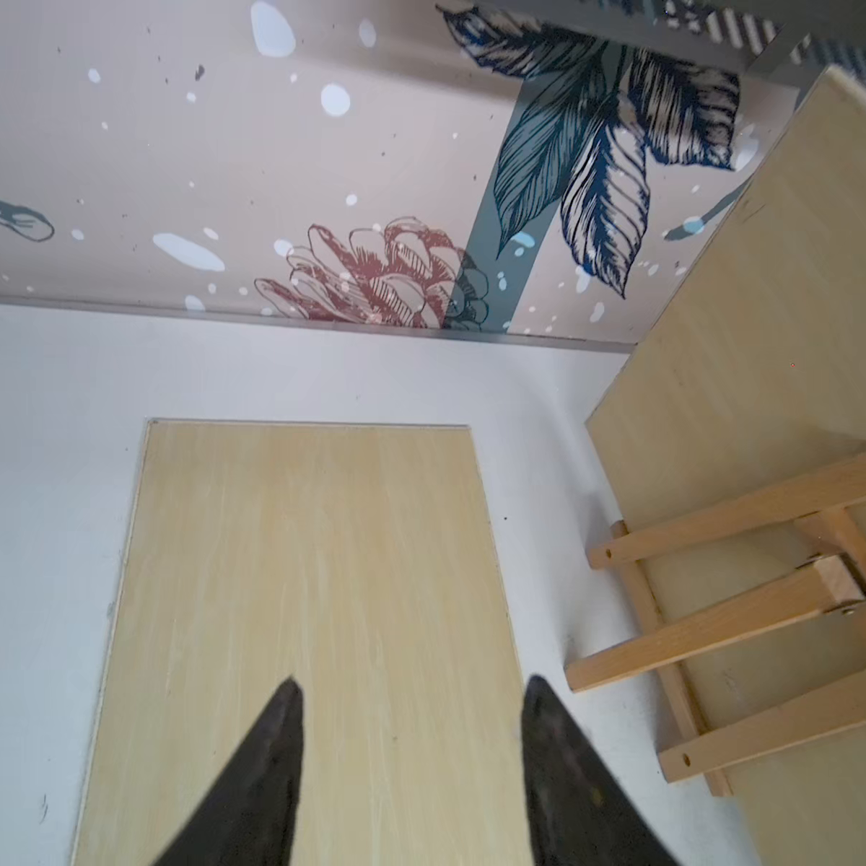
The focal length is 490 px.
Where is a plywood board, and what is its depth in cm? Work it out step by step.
Position in the image: (309, 561)
Edge pixels: (112, 644), (511, 641)
Apparent size = √((511 - 112)² + (644 - 641)²) = 399 px
Physical size ≈ 29.0 cm
Distance = focal length · physical size / apparent size = 490 · 29.0 / 399 = 35.6 cm
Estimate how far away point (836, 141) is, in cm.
22.7
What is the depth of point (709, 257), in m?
0.307
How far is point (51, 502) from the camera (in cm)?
37.3
